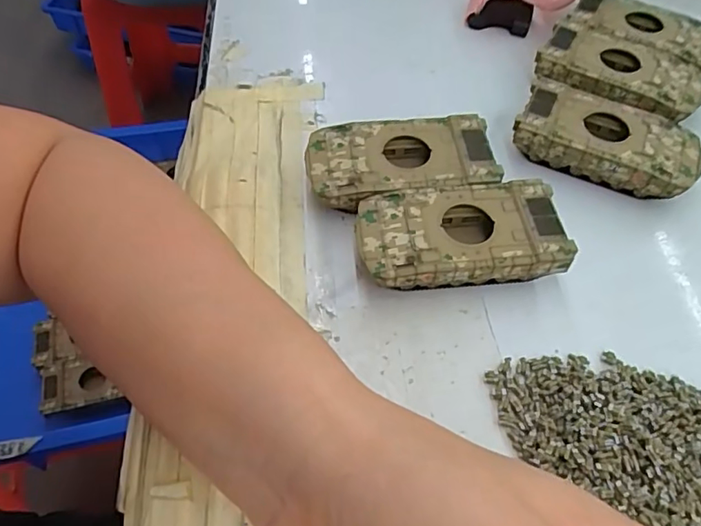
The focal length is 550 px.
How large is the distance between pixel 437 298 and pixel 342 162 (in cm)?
8.5

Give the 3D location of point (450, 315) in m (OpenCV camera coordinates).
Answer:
(0.048, 0.025, 0.262)

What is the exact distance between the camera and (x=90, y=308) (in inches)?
7.91

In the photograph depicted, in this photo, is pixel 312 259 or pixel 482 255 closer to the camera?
pixel 482 255

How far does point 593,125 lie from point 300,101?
176 millimetres

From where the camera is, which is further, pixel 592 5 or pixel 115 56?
pixel 115 56

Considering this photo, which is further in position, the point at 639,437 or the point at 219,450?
the point at 639,437

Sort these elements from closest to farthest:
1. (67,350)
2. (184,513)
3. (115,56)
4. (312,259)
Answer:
(184,513), (312,259), (67,350), (115,56)

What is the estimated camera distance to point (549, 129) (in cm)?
30.2

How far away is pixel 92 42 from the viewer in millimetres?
1414

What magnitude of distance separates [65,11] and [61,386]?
1246mm

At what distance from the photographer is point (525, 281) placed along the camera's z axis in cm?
27.2

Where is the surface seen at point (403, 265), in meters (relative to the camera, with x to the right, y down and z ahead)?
(0.024, 0.001, 0.249)

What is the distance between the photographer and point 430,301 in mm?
266

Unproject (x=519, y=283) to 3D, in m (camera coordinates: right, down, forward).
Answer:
(0.084, 0.010, 0.271)

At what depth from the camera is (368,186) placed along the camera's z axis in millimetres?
276

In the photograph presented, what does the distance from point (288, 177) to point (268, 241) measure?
45mm

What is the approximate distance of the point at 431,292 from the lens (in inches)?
10.61

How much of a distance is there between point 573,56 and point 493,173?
0.120 m

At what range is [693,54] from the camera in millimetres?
348

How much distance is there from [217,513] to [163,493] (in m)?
0.022

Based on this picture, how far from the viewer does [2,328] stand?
1.978ft

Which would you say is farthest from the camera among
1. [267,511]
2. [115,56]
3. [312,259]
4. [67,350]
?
[115,56]
